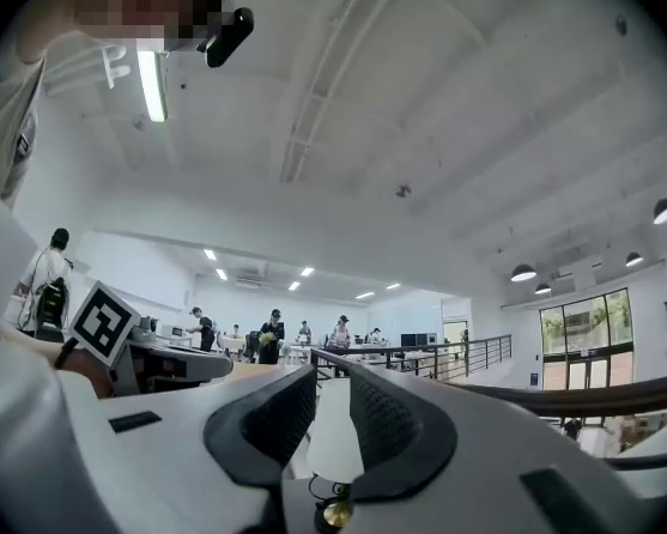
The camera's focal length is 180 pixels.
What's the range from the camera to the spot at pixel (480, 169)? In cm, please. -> Estimated at 235.1 cm.
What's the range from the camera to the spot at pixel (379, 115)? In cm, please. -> Estimated at 195.1 cm.
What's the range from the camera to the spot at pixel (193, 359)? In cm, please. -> Estimated at 16.7 cm.
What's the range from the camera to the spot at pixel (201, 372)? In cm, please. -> Estimated at 17.0 cm.
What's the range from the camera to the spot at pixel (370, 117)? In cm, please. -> Estimated at 199.1 cm.
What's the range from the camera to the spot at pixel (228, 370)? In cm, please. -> Estimated at 20.8 cm.
